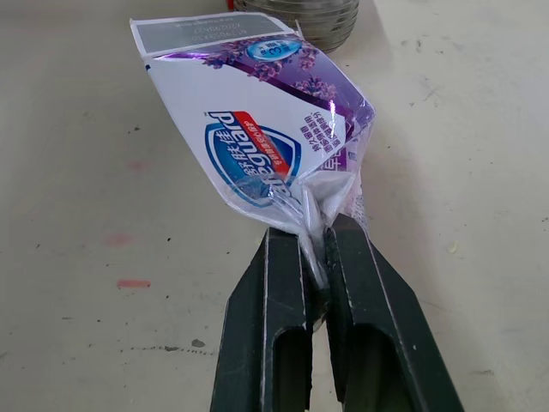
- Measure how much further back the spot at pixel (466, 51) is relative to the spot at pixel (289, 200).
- 107 mm
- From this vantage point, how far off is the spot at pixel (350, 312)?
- 60 mm
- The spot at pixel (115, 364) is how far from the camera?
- 103 mm
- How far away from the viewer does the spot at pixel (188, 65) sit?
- 113 mm
